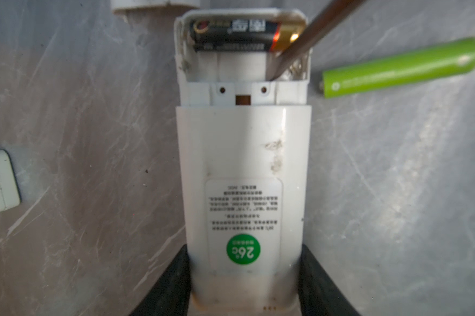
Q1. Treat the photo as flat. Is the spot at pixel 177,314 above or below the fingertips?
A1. below

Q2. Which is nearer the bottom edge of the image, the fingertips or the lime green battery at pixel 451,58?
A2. the fingertips

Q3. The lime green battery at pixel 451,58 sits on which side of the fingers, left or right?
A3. right

